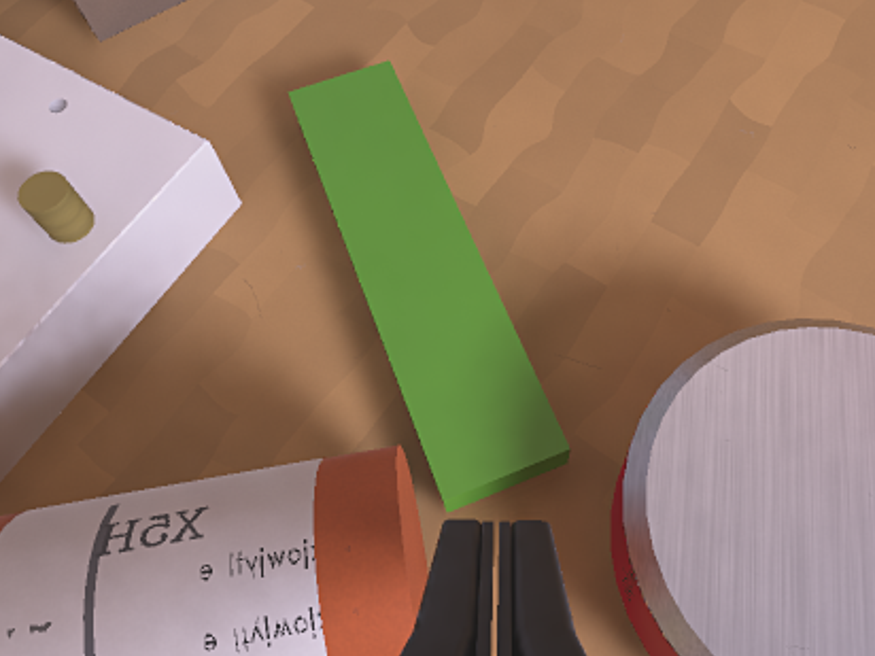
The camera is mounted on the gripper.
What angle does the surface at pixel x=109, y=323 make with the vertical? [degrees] 0
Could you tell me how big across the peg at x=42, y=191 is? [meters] 0.011
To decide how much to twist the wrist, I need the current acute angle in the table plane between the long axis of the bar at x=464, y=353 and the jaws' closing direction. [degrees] 67
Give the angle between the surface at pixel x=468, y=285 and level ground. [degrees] 0
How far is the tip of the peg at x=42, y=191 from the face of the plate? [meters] 0.014
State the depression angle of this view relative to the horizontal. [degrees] 64
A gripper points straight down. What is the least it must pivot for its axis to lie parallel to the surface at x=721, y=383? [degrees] 90
